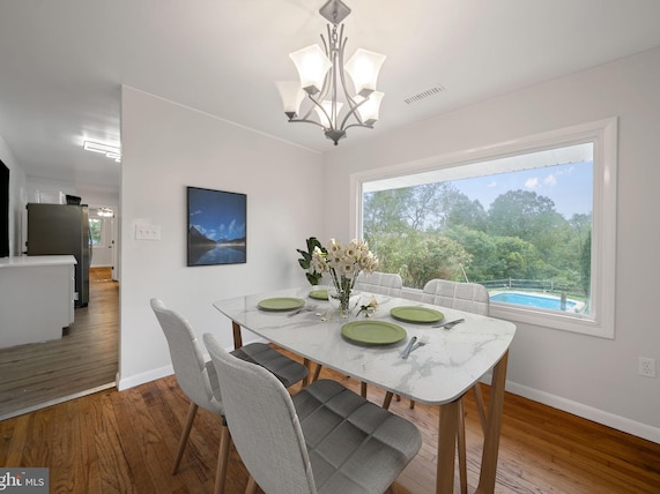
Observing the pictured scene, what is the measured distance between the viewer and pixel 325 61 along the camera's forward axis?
53.8 inches

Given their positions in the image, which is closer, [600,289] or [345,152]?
[600,289]

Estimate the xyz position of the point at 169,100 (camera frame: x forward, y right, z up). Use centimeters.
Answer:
(242, -140, 128)

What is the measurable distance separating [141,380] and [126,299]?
0.69 m

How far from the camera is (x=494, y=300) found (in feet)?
7.71

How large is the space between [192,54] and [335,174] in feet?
6.79

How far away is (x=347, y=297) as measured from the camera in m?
1.53

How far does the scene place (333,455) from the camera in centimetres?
92

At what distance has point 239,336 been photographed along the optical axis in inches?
70.5

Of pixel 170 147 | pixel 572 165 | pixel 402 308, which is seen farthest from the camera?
pixel 170 147

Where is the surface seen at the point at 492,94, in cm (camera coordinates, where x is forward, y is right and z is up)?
(217, 133, 125)

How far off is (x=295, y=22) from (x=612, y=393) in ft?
9.98

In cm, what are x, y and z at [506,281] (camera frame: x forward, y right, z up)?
(239, 159, -31)

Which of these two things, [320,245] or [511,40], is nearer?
[511,40]

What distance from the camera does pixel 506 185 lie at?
2.40m

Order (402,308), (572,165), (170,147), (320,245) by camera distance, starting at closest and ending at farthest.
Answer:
(402,308), (572,165), (170,147), (320,245)

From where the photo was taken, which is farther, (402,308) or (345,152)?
(345,152)

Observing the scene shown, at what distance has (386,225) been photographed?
3.30 meters

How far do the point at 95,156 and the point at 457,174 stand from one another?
200 inches

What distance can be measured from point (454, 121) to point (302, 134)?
1.63 metres

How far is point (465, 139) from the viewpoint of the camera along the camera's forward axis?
2403 mm

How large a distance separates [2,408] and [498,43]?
4.05 metres

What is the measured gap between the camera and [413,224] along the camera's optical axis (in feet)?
10.2
